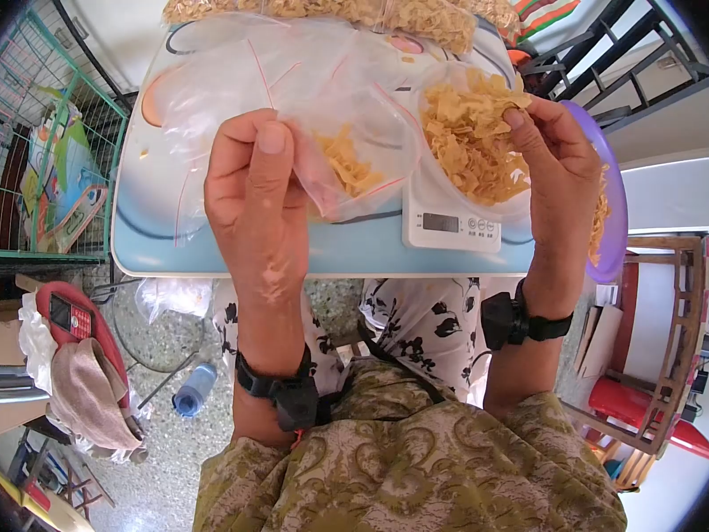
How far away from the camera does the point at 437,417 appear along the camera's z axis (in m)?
0.243

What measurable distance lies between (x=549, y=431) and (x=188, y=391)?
701mm

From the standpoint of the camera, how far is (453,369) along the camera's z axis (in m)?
0.399

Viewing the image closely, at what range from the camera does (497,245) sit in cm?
31.3

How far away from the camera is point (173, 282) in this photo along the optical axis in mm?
543

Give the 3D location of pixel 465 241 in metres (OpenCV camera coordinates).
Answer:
(0.129, -0.028, 0.299)

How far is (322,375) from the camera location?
32.5 centimetres

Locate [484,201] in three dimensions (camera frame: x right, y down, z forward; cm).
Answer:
(13.2, -6.5, 24.9)

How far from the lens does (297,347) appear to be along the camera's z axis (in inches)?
8.96

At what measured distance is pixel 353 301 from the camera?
0.824 metres

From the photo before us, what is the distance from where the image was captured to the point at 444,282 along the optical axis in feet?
1.251

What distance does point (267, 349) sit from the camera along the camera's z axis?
0.199 metres

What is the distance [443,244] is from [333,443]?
0.234m

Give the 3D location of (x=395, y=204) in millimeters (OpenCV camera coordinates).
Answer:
(44, -66, 287)

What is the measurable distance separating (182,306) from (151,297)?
0.106 meters
